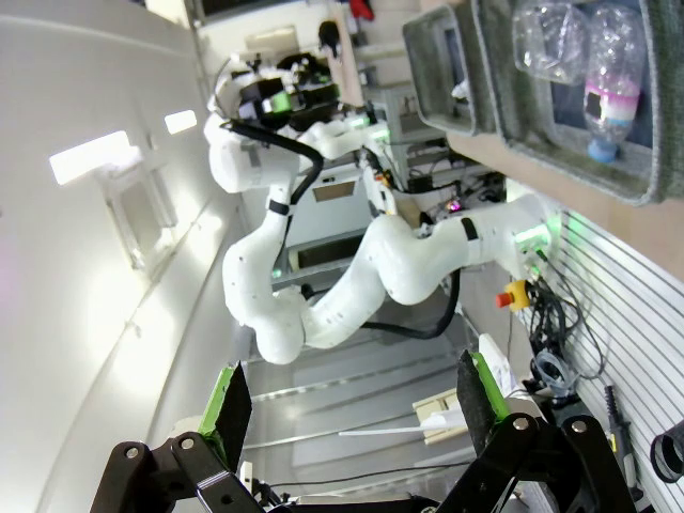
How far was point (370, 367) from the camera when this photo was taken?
3989 millimetres

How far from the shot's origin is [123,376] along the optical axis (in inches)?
77.90

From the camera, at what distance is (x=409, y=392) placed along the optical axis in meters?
3.621

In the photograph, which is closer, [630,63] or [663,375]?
[630,63]

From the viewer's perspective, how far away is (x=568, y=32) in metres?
0.306

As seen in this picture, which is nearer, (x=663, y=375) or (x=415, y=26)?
(x=663, y=375)

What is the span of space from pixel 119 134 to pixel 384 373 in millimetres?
3285

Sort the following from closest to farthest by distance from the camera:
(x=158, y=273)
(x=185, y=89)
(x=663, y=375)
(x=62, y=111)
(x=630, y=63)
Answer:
(x=630, y=63) < (x=663, y=375) < (x=62, y=111) < (x=158, y=273) < (x=185, y=89)

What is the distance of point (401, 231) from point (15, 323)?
1.701m

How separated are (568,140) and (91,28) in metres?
3.389

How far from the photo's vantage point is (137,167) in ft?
8.888

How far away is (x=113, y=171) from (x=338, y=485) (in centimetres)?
299.8

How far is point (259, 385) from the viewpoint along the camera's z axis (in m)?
3.999

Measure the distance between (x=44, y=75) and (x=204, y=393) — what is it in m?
2.614

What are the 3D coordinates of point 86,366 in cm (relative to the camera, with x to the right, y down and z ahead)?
(-133.7, 52.3, 170.1)

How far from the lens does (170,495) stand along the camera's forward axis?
95 millimetres

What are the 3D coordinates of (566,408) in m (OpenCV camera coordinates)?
(0.532, 0.334, 0.768)

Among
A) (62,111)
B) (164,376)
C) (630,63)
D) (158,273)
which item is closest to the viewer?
(630,63)

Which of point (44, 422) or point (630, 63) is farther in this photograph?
point (44, 422)

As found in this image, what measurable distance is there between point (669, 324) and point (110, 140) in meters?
3.085

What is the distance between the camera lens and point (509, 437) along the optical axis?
0.088 m

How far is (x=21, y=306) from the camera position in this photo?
4.489 feet

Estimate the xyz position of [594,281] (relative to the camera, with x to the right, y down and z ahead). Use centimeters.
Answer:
(49.3, 2.9, 64.5)
